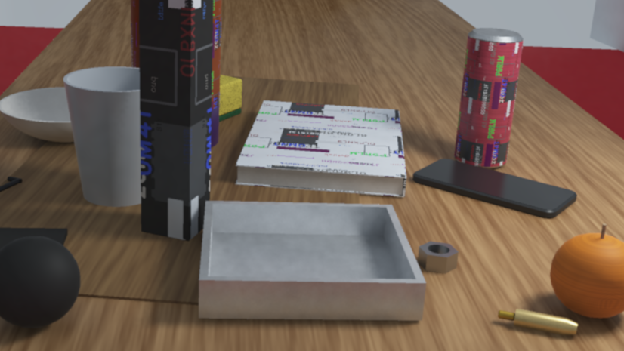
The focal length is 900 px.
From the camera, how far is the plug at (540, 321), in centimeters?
Roughly 58.7 centimetres
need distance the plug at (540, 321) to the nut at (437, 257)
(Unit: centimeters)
Roughly 10.1 centimetres
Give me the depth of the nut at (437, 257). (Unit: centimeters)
Roughly 66.3 centimetres
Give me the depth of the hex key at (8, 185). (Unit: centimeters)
Roughly 77.1 centimetres
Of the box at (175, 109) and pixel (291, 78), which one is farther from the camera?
Pixel (291, 78)
